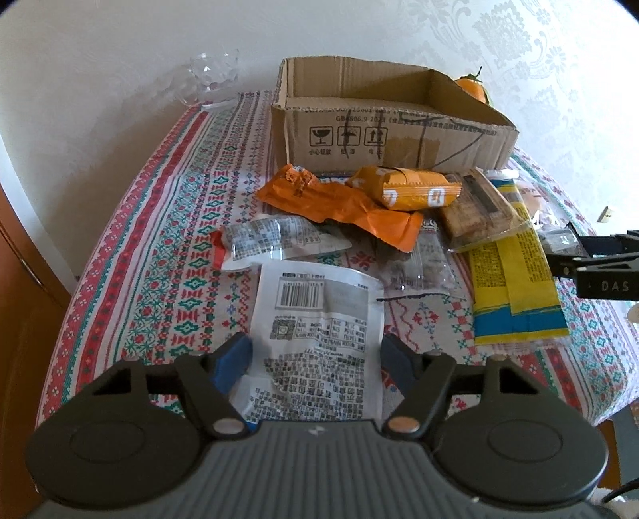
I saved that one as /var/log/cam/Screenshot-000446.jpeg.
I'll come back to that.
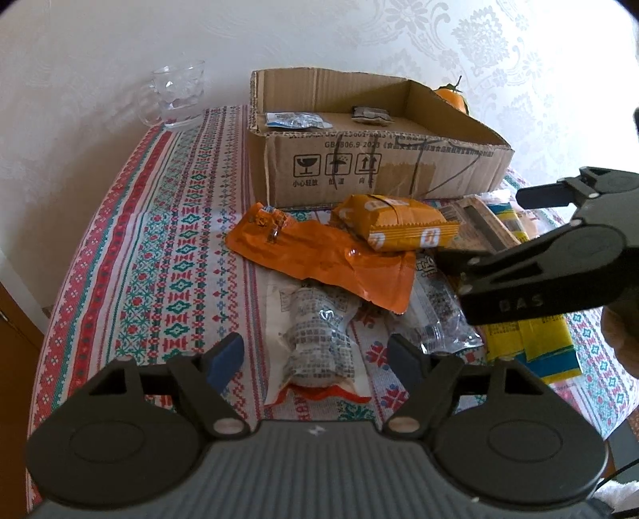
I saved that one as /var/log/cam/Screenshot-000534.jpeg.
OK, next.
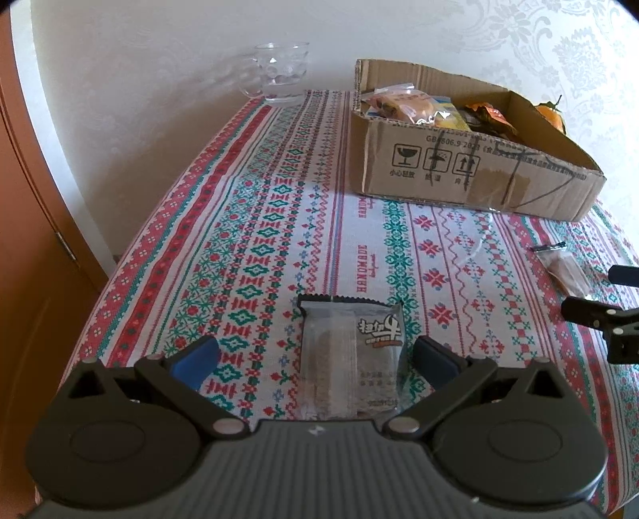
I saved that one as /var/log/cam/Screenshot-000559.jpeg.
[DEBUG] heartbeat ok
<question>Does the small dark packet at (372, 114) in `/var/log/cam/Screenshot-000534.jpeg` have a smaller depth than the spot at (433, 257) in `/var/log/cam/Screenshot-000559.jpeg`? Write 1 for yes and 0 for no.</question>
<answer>0</answer>
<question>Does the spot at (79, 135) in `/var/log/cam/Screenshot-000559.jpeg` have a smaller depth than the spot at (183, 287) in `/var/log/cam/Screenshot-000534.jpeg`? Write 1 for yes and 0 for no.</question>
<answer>0</answer>
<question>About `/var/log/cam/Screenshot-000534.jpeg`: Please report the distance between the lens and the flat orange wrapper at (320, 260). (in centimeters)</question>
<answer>18.2 cm.</answer>
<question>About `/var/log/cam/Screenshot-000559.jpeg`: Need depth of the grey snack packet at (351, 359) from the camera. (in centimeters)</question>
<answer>13.7 cm.</answer>
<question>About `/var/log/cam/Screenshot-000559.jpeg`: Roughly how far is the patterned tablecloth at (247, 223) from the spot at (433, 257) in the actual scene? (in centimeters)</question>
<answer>13.8 cm.</answer>
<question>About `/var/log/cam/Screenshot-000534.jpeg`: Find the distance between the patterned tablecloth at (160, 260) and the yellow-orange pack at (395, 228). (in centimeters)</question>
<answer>16.7 cm.</answer>
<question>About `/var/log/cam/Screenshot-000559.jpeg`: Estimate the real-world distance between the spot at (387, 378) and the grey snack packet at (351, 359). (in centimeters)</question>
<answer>2.0 cm.</answer>
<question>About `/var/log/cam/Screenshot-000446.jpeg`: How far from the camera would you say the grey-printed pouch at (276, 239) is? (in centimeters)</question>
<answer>19.9 cm.</answer>
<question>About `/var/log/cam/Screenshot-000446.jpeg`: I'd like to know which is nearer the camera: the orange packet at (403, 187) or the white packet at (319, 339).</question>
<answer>The white packet.</answer>
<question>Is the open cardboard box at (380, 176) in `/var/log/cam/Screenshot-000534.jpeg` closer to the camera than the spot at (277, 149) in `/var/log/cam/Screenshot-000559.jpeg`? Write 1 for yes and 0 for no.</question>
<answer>1</answer>
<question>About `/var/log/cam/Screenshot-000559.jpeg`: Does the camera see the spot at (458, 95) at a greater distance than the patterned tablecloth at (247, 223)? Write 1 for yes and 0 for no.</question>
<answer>1</answer>
